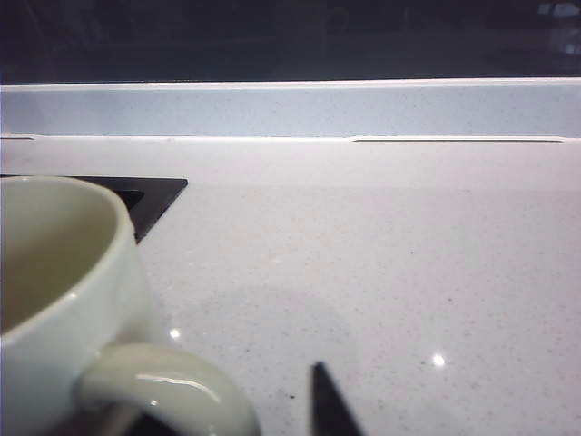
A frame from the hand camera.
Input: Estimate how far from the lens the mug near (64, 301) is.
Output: about 3.0 inches
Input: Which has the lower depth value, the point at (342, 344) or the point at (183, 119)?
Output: the point at (342, 344)
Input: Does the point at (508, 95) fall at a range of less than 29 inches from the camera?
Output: yes
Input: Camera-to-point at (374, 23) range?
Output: about 14.9 inches
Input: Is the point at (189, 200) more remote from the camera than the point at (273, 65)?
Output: no
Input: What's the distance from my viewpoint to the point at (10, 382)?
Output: about 2.8 inches
